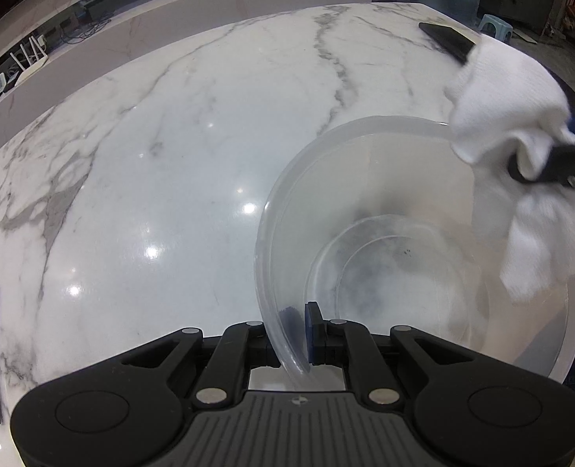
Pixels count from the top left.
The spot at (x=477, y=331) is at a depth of 15 centimeters.
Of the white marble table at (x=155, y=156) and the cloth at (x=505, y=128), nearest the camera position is the cloth.
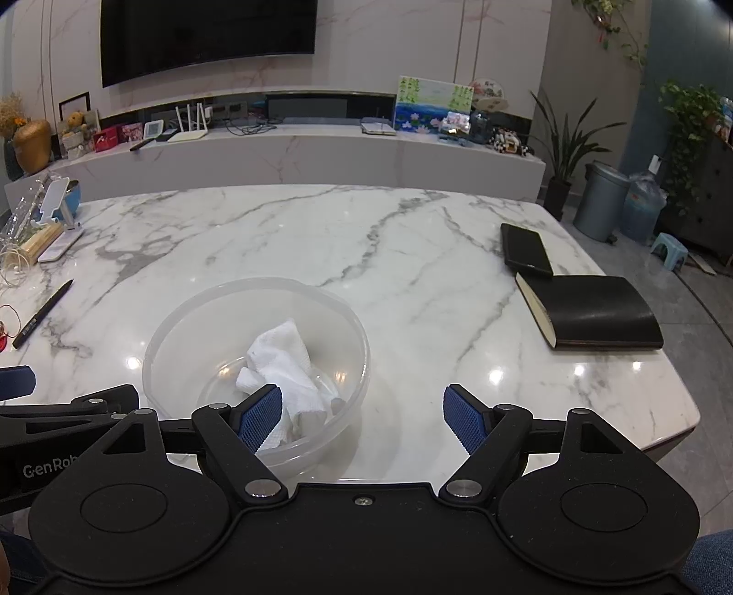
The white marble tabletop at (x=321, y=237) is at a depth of 48 centimeters.
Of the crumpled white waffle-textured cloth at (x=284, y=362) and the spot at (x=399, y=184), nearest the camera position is the crumpled white waffle-textured cloth at (x=284, y=362).
